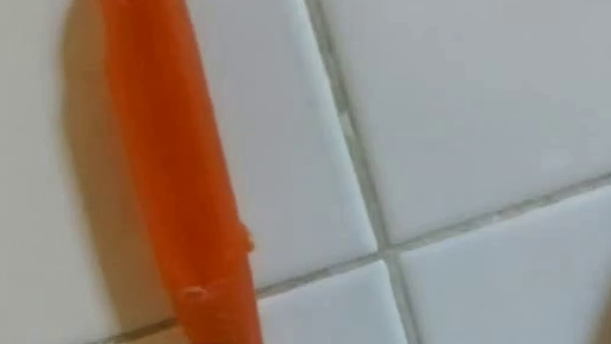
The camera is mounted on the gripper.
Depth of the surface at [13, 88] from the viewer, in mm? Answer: about 162 mm
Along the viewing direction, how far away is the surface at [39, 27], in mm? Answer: about 159 mm
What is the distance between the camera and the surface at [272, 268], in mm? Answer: about 178 mm
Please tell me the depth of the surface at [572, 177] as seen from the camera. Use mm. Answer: about 177 mm
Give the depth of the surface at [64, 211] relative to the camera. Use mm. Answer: about 170 mm
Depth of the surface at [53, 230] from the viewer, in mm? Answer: about 171 mm
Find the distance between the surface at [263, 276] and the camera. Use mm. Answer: about 178 mm
